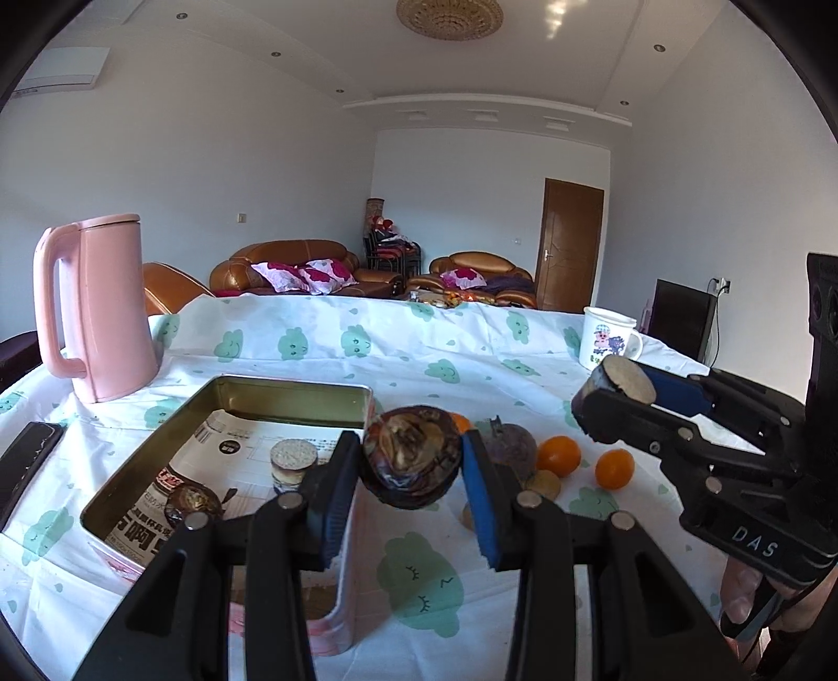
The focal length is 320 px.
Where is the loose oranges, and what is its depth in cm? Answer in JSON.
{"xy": [559, 456], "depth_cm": 22.9}
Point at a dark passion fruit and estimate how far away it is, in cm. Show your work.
Location: (413, 461)
Opposite edges: (363, 454), (461, 460)
Apparent size = sqrt((461 - 363)^2 + (460 - 454)^2) = 98 px
Physical size: about 3.4 cm
Distance = focal length * physical size / apparent size = 320 * 3.4 / 98 = 11.1 cm
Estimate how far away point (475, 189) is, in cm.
402.2
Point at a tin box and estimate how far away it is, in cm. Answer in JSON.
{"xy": [294, 391], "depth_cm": 26.7}
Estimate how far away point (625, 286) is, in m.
2.953
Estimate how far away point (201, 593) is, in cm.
4.2
